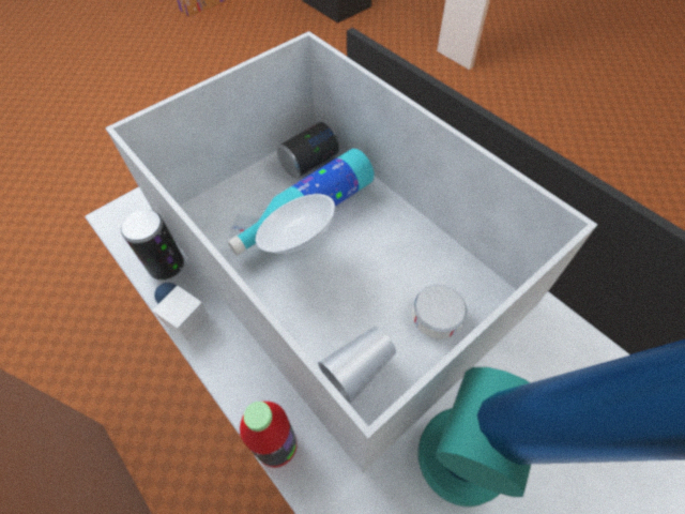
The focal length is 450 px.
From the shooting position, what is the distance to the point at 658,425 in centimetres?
28.1

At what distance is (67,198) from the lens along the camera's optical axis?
6.371 feet

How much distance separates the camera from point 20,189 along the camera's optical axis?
197.6 cm

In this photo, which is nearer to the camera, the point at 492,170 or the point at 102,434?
the point at 492,170

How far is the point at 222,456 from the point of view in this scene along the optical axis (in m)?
1.363

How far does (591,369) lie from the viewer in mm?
350

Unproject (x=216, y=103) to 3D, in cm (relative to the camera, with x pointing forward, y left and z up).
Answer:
(79.9, 22.1, 27.0)

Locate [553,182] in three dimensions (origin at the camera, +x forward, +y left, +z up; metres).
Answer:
(0.841, -0.392, 0.138)

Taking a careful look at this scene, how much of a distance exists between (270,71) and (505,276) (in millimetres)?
560

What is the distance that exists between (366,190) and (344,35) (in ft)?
6.680

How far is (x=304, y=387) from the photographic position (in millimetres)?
594

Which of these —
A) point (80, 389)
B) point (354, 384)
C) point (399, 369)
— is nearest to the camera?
point (354, 384)

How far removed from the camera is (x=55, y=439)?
3.332 ft

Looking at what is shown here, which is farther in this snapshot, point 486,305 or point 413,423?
point 486,305

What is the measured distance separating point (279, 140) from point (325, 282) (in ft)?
1.161

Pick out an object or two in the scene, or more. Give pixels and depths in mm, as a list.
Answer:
- block (182, 313): 708 mm
- bowl (295, 224): 782 mm
- can (439, 312): 721 mm

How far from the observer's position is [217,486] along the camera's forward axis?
1.318m

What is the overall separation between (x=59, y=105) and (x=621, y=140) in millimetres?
2732
